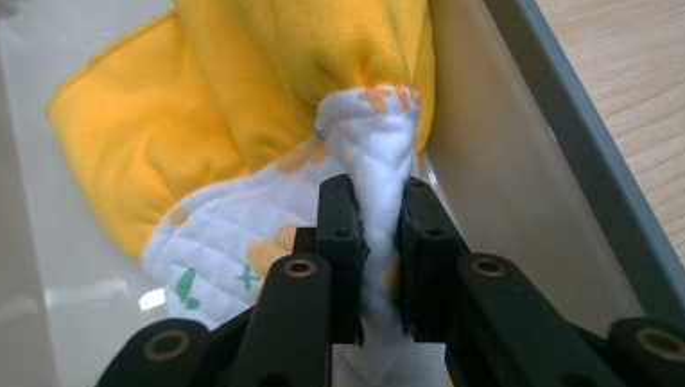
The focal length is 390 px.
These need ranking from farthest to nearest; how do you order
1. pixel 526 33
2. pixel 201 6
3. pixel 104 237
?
pixel 104 237, pixel 201 6, pixel 526 33

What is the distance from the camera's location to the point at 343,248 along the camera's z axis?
0.076 meters

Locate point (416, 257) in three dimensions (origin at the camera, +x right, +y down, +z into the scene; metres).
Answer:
(0.014, 0.012, 0.077)

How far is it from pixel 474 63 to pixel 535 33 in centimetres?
2.3

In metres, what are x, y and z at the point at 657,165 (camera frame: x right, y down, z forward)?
(0.151, -0.013, 0.189)

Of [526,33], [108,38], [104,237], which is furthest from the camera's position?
[108,38]

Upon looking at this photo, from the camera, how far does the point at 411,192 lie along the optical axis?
90 mm

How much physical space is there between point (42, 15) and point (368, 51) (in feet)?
0.650

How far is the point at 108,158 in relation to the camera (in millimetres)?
141

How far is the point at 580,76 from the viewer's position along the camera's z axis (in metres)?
0.198

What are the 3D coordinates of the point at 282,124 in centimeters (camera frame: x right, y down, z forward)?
(-2.0, -2.3, 12.7)

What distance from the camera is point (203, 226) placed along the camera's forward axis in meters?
0.135

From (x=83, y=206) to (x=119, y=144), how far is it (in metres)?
0.048

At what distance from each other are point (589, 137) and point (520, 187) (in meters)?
0.030

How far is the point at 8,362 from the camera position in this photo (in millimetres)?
137

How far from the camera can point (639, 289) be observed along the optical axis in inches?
3.59

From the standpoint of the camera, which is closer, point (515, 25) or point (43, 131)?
point (515, 25)

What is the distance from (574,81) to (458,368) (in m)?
0.072

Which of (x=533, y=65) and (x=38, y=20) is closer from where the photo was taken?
(x=533, y=65)

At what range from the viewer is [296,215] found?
104 millimetres

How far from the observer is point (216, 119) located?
0.458 ft

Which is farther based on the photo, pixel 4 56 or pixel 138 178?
pixel 4 56

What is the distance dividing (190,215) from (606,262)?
12.5 cm
